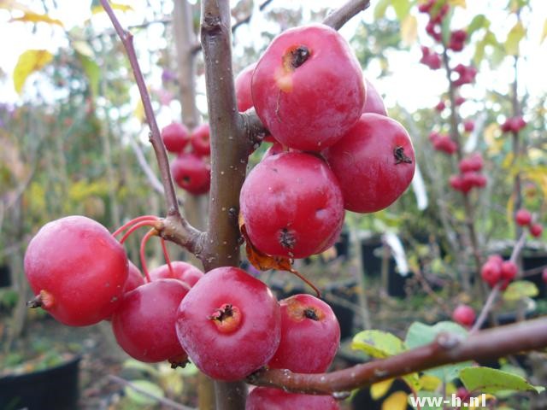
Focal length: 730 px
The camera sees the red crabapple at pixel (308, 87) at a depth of 20.2 cm.
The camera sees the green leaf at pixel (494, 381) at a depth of 23.3 cm.
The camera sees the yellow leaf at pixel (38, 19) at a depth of 36.9 cm.
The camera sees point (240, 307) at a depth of 20.7 cm.
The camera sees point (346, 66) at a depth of 20.3 cm.
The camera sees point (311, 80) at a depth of 20.2 cm.
